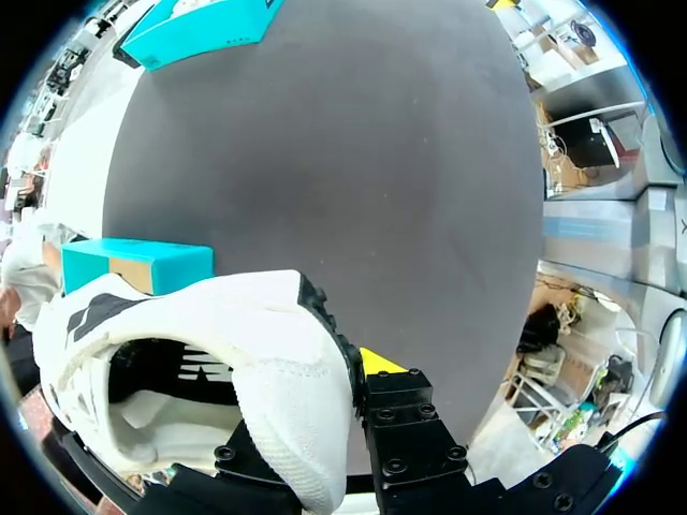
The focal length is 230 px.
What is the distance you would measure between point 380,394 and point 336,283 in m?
0.265

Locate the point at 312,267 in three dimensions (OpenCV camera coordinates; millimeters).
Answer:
(-42, 7, 331)

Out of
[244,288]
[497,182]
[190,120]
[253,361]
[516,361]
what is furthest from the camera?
[516,361]

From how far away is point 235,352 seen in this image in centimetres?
6.2

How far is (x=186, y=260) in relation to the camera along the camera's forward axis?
0.787 ft

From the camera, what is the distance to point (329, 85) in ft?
0.945

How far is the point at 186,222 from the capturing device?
0.995 feet

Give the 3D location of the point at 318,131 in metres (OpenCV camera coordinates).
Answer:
(-0.035, -0.198, 0.301)

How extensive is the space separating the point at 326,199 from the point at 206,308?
0.881 feet

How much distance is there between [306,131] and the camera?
29.9cm

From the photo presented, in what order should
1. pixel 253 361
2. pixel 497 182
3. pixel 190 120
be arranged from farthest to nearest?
1. pixel 497 182
2. pixel 190 120
3. pixel 253 361

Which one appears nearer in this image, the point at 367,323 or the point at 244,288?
the point at 244,288

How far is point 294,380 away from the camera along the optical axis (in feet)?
0.200

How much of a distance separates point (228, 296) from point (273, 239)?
0.245 metres

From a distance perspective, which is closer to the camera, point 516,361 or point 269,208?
point 269,208

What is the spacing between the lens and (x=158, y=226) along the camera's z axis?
0.298 m

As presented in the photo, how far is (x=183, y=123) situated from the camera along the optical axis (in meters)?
0.274

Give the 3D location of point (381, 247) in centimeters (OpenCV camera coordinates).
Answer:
(6.0, -2.3, 33.5)

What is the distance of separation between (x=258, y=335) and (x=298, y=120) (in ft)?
1.093

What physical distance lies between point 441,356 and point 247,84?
23.92 inches

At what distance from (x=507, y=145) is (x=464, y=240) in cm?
23.9

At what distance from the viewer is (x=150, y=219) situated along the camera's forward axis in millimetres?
294

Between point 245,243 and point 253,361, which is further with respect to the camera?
point 245,243
